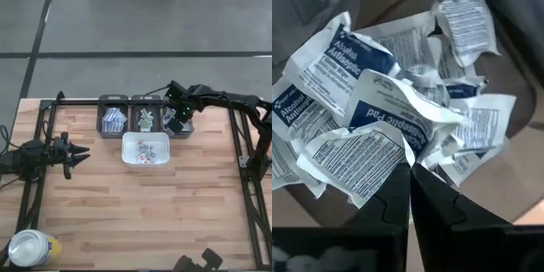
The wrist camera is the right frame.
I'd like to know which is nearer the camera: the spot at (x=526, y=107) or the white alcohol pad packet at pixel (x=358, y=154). the white alcohol pad packet at pixel (x=358, y=154)
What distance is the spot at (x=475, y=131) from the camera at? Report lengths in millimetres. 145 mm
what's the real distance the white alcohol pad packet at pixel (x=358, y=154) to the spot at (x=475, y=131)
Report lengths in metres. 0.069 m
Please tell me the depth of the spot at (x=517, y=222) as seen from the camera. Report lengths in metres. 0.196 m
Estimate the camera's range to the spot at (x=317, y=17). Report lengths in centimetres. 14.2 cm
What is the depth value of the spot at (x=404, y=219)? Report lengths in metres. 0.062 m
